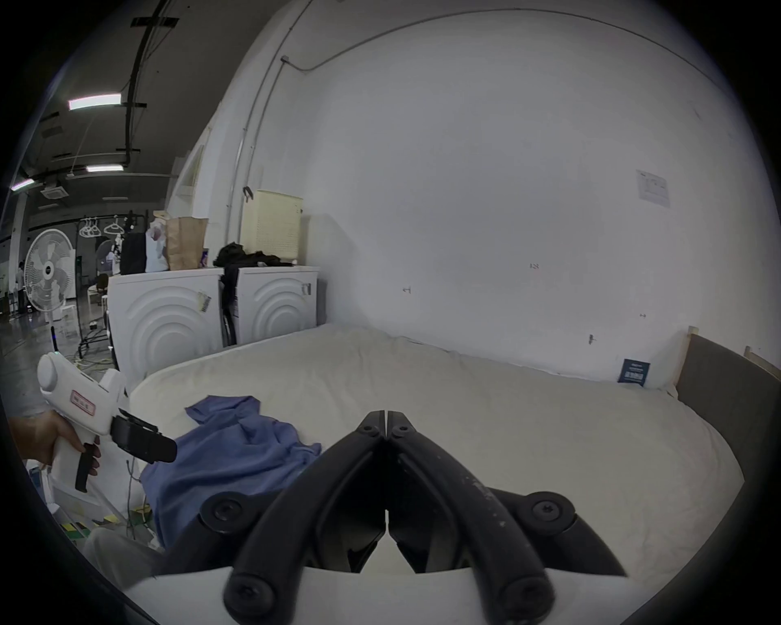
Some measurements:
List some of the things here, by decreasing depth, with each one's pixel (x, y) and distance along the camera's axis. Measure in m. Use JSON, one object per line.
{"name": "white washing machine", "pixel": [269, 302], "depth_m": 1.149}
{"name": "black cloth", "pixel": [232, 256], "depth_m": 1.121}

